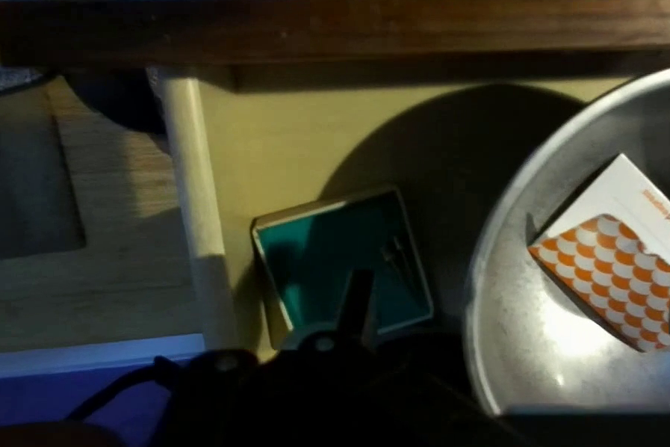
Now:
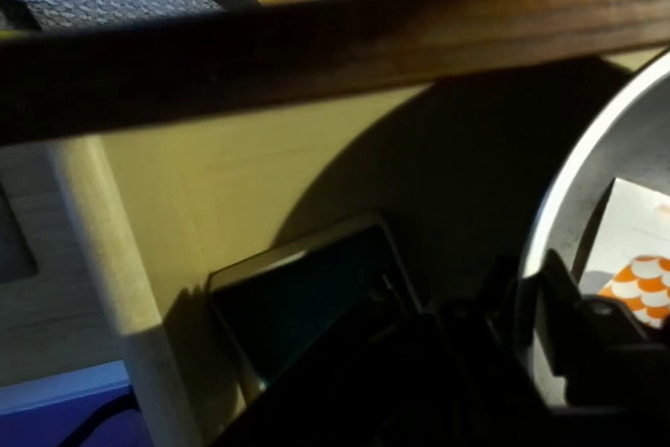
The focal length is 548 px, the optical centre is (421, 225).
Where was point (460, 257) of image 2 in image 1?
[462, 234]
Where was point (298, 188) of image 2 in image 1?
[335, 156]
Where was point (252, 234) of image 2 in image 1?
[294, 188]
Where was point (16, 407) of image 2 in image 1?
[47, 368]
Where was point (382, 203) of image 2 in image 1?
[402, 178]
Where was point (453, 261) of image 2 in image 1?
[456, 236]
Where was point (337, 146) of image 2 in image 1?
[370, 125]
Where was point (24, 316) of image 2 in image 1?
[67, 284]
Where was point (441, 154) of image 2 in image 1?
[455, 143]
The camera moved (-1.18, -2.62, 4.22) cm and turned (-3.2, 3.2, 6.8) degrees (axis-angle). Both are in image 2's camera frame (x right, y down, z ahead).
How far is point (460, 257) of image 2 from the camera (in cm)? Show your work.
Match in image 1: (462, 234)
Lens distortion: small
Without the rotation = (462, 234) rotated by (3.2, -3.2, -6.8) degrees = (430, 200)
Shift in y = 200 - 257 = -57 px
Pixels from centre = 200 - 225 = -25 px
Depth = (focal length · move down - pixels from centre · move ahead) / shift = (548 · (-2.62) - (-25) · 4.22) / (-57) = (-1435.76 - (-105.5)) / (-57) = -1330.26 / (-57) = 23.3 cm
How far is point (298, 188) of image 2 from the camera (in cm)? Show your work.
Match in image 1: (335, 156)
Lens distortion: small
Without the rotation = (335, 156) rotated by (3.2, -3.2, -6.8) degrees = (293, 137)
Shift in y = 137 - 188 = -51 px
Pixels from centre = 137 - 225 = -88 px
Depth = (focal length · move down - pixels from centre · move ahead) / shift = (548 · (-2.62) - (-88) · 4.22) / (-51) = (-1435.76 - (-371.36)) / (-51) = -1064.4 / (-51) = 20.9 cm
